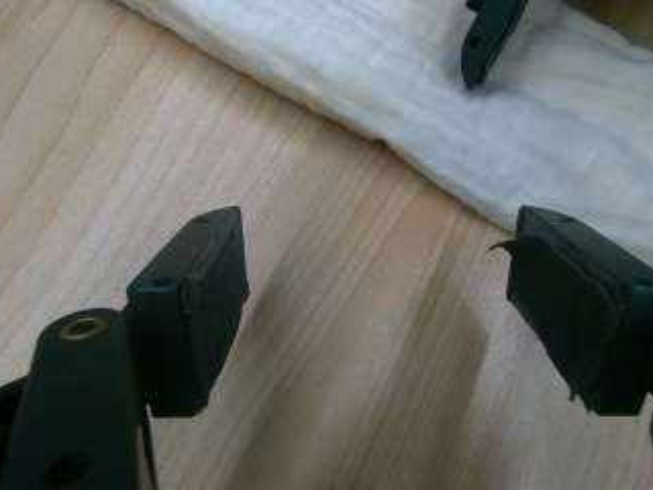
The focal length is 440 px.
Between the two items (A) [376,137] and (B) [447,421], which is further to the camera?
(A) [376,137]

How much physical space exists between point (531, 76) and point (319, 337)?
0.331ft

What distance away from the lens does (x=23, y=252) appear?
0.118 meters

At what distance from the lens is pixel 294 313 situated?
0.371 feet

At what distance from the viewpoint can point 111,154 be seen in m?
0.128

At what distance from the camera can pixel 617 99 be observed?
12.6 cm

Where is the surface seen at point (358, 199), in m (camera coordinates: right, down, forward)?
(0.009, -0.013, 0.124)

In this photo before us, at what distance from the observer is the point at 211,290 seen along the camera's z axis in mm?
78

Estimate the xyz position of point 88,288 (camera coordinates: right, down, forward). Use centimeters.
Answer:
(-6.0, 1.1, 11.4)

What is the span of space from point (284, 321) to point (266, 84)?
0.072m

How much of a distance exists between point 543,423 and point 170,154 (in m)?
0.121

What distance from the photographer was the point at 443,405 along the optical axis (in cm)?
10.6

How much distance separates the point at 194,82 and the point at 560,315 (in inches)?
4.65

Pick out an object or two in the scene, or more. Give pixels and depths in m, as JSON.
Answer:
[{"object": "towel", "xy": [545, 113], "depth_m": 0.117}]

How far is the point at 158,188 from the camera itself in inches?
4.88

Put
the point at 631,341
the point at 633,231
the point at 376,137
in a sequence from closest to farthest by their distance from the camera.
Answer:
the point at 631,341, the point at 633,231, the point at 376,137

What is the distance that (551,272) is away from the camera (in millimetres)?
81
